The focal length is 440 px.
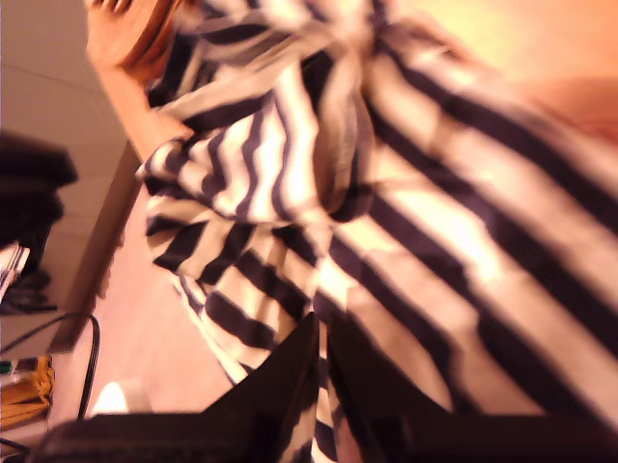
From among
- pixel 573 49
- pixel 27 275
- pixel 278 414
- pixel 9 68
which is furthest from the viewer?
pixel 27 275

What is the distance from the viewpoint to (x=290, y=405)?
0.265 ft

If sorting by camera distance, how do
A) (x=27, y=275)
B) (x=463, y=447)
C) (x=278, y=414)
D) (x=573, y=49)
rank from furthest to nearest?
(x=27, y=275) → (x=573, y=49) → (x=278, y=414) → (x=463, y=447)

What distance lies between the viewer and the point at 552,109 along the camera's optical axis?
0.154 metres

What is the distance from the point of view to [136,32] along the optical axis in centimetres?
34.6

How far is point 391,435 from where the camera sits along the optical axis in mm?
61

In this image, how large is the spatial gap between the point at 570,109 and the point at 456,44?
2.20 inches

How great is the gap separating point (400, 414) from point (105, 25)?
0.438m

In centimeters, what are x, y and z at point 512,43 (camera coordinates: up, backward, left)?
(7.1, -16.7, -7.4)

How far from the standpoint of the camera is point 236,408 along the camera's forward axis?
3.12 inches

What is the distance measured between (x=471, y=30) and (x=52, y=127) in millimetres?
2030

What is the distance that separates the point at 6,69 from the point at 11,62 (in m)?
0.035

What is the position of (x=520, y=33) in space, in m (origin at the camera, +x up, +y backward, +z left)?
(0.074, -0.165, -0.077)

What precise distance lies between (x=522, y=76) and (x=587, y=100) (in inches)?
0.99

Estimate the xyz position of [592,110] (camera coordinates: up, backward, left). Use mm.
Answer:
(40, -146, -92)

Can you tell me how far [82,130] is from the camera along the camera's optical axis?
1.890m

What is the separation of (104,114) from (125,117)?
5.403 feet

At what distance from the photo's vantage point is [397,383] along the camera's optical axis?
88 mm

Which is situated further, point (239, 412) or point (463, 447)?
point (239, 412)

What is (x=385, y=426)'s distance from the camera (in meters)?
0.065

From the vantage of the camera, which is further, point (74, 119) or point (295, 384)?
point (74, 119)

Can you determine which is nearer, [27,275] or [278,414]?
[278,414]

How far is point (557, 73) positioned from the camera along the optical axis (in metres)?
0.155
